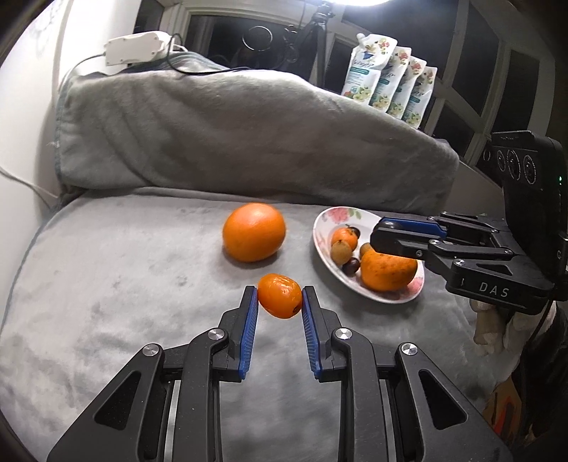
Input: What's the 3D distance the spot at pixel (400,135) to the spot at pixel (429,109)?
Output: My estimate is 49.9 inches.
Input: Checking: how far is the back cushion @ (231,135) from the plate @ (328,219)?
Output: ~7.2 inches
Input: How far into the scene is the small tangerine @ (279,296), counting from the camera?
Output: It's roughly 4.4 inches from the lens.
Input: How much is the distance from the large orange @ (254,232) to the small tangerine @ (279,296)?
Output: approx 4.8 inches
